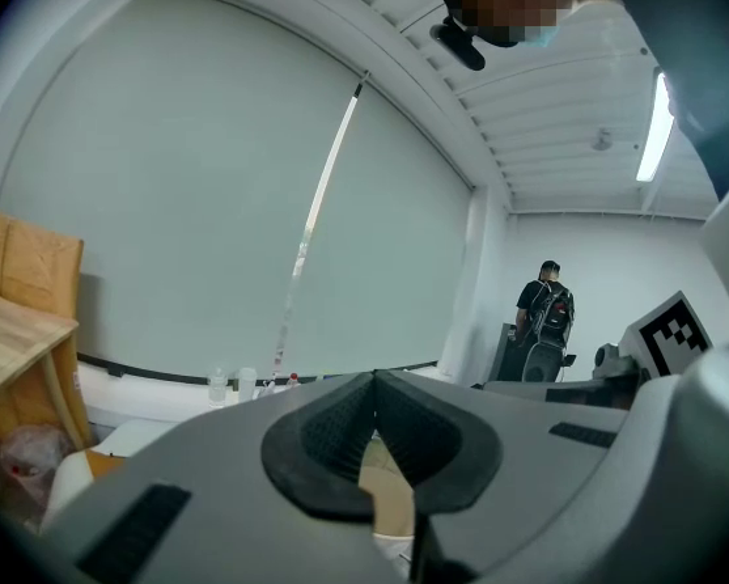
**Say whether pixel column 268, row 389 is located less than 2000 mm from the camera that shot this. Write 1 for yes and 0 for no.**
1

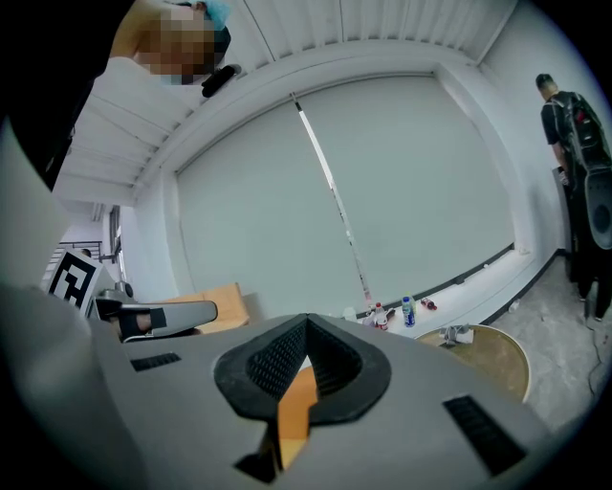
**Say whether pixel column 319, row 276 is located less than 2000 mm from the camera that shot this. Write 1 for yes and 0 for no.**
1

